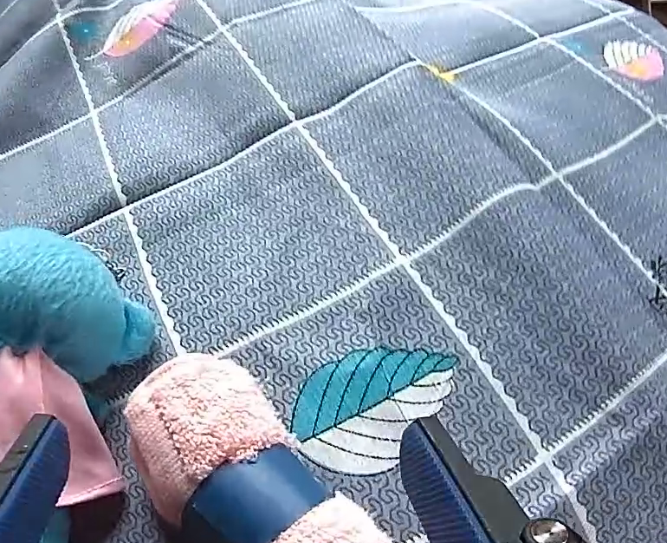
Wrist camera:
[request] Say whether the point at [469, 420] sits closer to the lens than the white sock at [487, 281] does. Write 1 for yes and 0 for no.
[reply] not in this picture
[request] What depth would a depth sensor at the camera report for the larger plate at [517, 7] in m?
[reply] larger plate not found
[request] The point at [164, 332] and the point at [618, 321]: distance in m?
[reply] 0.203
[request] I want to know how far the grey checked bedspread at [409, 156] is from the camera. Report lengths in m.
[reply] 0.276
